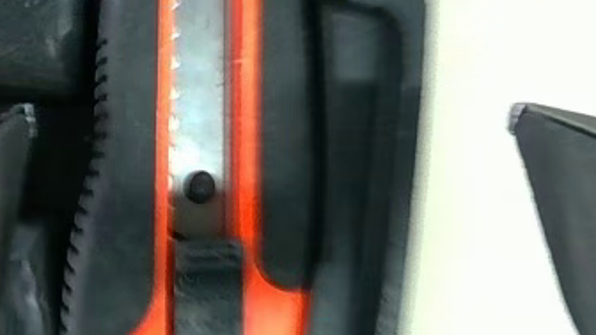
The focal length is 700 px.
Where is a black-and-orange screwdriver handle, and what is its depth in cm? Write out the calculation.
Pixel: (272, 109)
Opposite edges: (232, 69), (310, 68)
Span in pixels = √((310 − 232)² + (69 − 68)²) = 78 px
Real span ≈ 1.3 cm
Depth = focal length × real span / span in pixels = 700 × 1.3 / 78 = 11.7 cm
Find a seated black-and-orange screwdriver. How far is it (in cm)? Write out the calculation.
Pixel: (204, 162)
Opposite edges: (99, 69), (309, 91)
Span in pixels = √((309 − 99)² + (91 − 69)²) = 211 px
Real span ≈ 3.4 cm
Depth = focal length × real span / span in pixels = 700 × 3.4 / 211 = 11.3 cm
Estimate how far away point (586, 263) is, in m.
0.08
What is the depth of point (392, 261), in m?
0.11
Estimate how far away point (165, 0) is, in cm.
10.8
